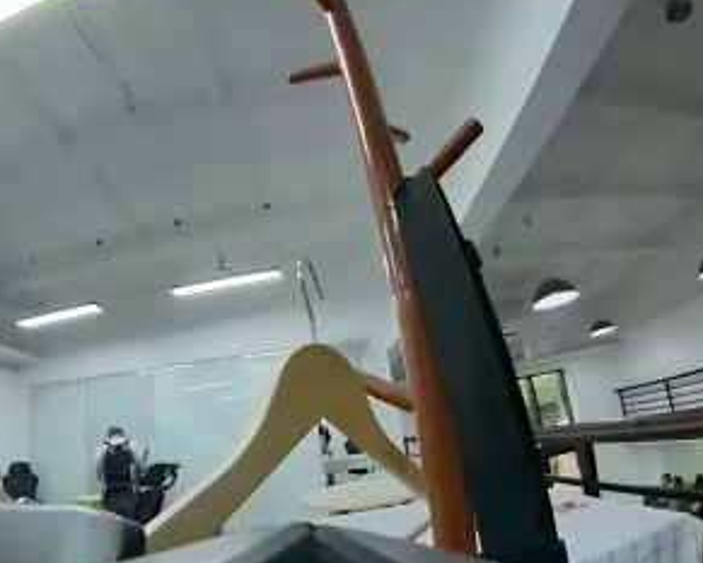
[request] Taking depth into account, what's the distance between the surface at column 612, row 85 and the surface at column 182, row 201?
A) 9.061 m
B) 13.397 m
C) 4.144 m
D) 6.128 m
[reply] C
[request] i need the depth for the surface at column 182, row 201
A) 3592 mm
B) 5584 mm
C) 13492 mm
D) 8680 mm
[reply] A
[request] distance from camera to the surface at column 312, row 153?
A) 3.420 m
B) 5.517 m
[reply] A
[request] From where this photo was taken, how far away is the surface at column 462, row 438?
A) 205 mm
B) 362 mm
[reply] A
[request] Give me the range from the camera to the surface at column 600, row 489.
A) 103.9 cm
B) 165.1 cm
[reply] A
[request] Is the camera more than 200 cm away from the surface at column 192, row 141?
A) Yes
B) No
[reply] A
